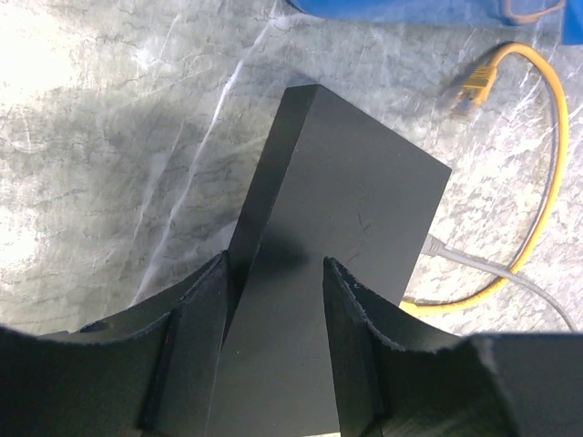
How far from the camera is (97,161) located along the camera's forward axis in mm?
127

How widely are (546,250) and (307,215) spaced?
11.97 inches

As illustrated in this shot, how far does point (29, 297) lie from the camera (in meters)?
0.126

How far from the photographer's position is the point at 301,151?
14.0 cm

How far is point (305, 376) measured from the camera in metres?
0.172

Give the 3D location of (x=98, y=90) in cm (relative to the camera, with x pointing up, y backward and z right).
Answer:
(4.5, -12.2, -6.6)

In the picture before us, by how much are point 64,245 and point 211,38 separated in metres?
0.095

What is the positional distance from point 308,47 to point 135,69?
0.247ft

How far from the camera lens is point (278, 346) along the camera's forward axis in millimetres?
158

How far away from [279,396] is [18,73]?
0.161m

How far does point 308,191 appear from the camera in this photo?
146 millimetres

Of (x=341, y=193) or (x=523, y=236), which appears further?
(x=523, y=236)

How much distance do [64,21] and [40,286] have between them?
0.296 feet

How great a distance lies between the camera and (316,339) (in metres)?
0.169

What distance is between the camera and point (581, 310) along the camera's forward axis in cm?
42.9

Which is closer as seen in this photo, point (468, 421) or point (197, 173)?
point (468, 421)

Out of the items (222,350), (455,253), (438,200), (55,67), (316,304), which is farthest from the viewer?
(455,253)

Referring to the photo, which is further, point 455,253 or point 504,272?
point 504,272

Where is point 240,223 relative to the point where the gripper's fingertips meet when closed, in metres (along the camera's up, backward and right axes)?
(0.017, -0.009, -0.016)

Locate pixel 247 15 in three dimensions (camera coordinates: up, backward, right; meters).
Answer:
(0.083, -0.142, -0.017)

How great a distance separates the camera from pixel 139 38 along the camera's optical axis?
12.5 centimetres

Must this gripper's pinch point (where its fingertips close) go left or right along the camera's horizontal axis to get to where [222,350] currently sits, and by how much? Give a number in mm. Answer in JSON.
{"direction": "left", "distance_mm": 21}

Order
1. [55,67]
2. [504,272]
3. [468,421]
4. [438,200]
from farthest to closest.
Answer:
[504,272] → [438,200] → [55,67] → [468,421]

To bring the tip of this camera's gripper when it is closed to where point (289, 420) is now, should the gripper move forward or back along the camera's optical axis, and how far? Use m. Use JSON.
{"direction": "forward", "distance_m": 0.025}

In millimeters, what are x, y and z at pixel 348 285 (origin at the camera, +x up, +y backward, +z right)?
(-20, -108, 18)

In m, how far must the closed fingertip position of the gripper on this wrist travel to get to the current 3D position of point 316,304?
0.031

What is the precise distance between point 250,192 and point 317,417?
12.2 cm
